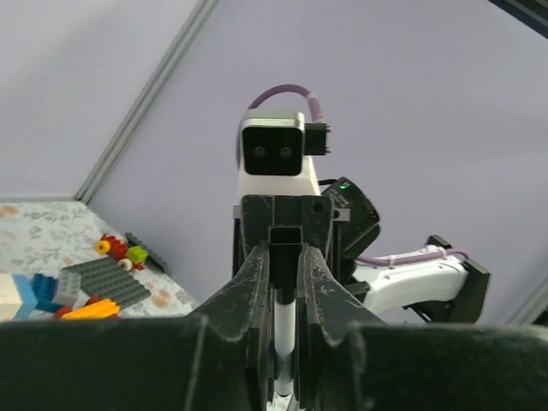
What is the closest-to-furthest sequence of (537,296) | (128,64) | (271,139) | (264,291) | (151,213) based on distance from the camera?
(264,291)
(271,139)
(537,296)
(128,64)
(151,213)

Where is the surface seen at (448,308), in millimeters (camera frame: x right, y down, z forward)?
(242, 143, 494)

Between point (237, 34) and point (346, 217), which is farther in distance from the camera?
point (237, 34)

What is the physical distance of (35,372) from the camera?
0.104 ft

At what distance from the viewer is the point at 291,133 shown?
0.242 m

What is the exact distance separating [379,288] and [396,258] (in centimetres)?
6.7

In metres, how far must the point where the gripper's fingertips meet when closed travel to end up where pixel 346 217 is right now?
0.117

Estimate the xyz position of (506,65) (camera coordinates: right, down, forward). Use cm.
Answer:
(50.9, -30.7, 77.5)

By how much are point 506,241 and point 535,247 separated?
61 mm

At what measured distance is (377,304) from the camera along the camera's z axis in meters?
0.396

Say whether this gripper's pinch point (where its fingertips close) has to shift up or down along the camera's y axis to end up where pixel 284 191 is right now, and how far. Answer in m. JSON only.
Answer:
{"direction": "up", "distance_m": 0.030}

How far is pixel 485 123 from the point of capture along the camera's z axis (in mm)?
789

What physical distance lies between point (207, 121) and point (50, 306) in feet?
1.795

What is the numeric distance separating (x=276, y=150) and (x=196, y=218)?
0.740 meters

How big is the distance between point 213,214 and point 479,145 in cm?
64.7

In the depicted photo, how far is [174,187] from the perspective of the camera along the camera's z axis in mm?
969

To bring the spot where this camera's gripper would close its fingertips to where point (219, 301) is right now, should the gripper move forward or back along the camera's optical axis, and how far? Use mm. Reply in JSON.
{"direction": "back", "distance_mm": 61}

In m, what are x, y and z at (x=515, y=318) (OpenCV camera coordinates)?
(0.533, 0.248, 0.773)

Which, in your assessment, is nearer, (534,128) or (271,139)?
(271,139)

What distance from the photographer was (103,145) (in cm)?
96.6

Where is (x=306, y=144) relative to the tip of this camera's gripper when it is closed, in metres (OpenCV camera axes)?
(0.017, -0.063, 0.110)

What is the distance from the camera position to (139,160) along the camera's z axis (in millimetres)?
989

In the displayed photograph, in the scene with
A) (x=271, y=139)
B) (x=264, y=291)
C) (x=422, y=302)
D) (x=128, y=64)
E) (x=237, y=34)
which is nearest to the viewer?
(x=264, y=291)

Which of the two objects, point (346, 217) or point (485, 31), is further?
point (485, 31)

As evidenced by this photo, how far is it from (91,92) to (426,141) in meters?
0.752

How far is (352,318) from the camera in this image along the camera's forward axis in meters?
0.077

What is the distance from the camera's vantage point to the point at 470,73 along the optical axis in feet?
2.604
